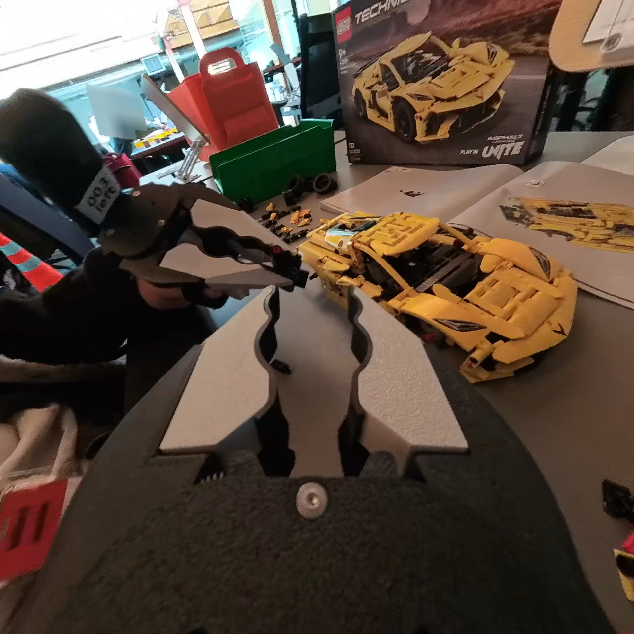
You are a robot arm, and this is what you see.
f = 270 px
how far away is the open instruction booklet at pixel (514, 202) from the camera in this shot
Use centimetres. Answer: 31.3 cm
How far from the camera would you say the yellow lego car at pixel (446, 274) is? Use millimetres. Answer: 223 mm
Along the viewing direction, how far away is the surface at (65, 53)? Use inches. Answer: 161.4 in
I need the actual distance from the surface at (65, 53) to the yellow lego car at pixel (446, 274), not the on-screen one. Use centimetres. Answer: 686.6 cm
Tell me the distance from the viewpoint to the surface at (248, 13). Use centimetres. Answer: 450.0 cm
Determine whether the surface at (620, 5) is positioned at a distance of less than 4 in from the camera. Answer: no
